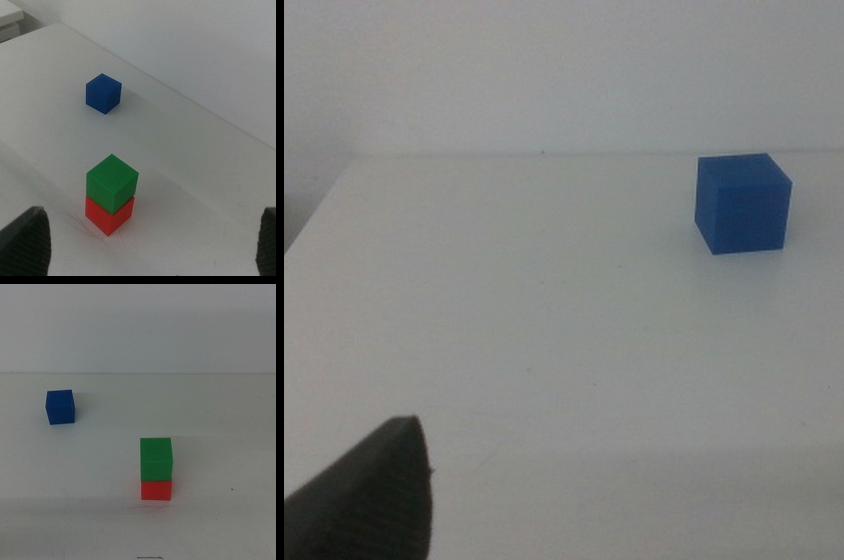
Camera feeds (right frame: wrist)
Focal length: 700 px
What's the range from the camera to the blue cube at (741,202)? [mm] The camera is 454 mm from the blue cube at (741,202).
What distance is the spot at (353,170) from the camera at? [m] I'd estimate 0.626 m.
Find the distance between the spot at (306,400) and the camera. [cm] Looks like 37.0 cm.
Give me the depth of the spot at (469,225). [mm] Maybe 527 mm.
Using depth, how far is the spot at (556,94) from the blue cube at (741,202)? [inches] Around 8.7 in.
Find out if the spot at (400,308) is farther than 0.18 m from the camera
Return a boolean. true
